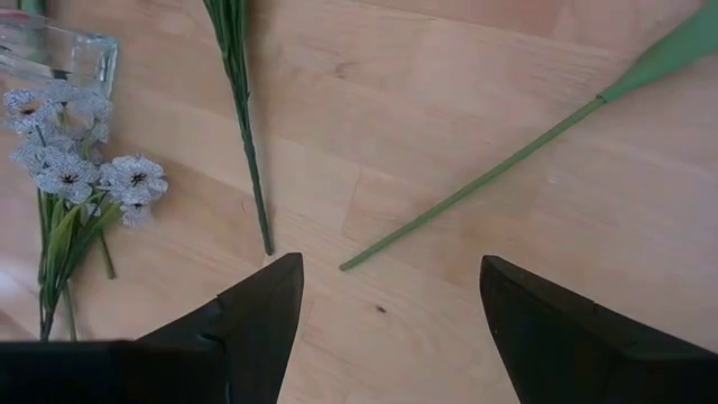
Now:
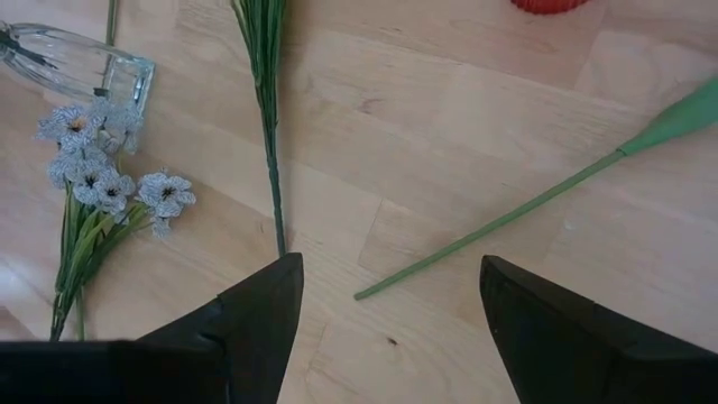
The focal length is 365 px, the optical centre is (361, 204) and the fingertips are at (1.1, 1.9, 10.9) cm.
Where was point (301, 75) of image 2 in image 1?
[270, 42]
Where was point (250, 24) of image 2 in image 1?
out of view
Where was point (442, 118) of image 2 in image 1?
[419, 77]
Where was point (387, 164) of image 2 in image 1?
[364, 130]
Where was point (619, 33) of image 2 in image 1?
out of view
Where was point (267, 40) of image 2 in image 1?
[230, 7]
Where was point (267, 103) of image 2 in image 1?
[237, 75]
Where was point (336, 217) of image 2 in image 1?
[316, 188]
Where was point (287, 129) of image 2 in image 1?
[260, 101]
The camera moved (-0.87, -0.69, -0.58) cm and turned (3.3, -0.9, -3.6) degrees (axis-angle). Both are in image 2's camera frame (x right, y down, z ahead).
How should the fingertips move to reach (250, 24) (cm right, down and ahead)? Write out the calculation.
In image 1: out of view, so can't triangulate
Depth by eye ≈ 25.5 cm
Right of the camera = (x - centre x) · depth / focal length = (250 - 361) · 25.5 / 365 = -7.8 cm
Down from the camera = (y - centre y) · depth / focal length = (24 - 204) · 25.5 / 365 = -12.6 cm
Offset = (right, down, depth) - fingertips = (-7.8, -12.6, 25.5) - (1.1, 1.9, 10.9) = (-8.9, -14.5, 14.6) cm
Between the fingers? no
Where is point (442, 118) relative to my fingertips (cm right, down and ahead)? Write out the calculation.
In image 1: (419, 77)
Lens distortion: small
Without the rotation = (419, 77) rotated by (-3.3, 0.9, 3.6) degrees = (431, 104)
Shift in y = 104 - 118 = -14 px
Pixels from centre = 104 - 204 = -100 px
Depth = (focal length · move down - pixels from centre · move ahead) / shift = (365 · (-0.69) - (-100) · (-0.58)) / (-14) = (-251.85 - 58) / (-14) = -309.85 / (-14) = 22.1 cm
Right of the camera = (x - centre x) · depth / focal length = (442 - 361) · 22.1 / 365 = 4.9 cm
Down from the camera = (y - centre y) · depth / focal length = (118 - 204) · 22.1 / 365 = -5.2 cm
Offset = (right, down, depth) - fingertips = (4.9, -5.2, 22.1) - (1.1, 1.9, 10.9) = (3.8, -7.1, 11.2) cm
Between the fingers? no
